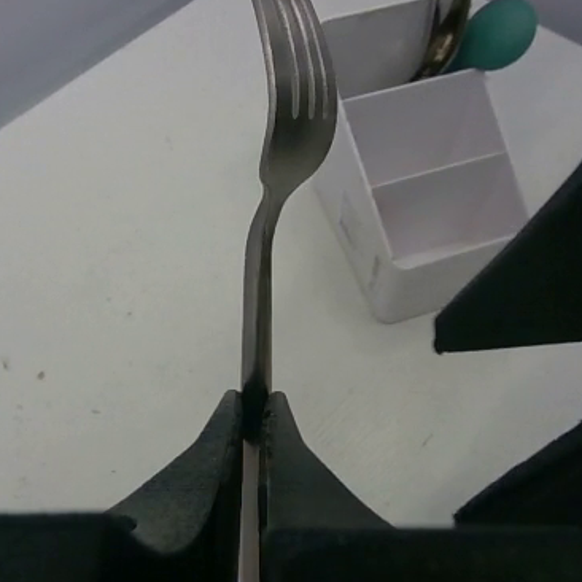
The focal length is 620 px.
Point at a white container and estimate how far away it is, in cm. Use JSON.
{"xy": [419, 190], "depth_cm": 39.3}
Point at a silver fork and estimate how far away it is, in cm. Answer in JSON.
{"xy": [298, 59], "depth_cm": 11.9}
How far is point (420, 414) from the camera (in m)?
0.397
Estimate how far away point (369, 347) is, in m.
0.419
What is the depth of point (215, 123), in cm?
51.8
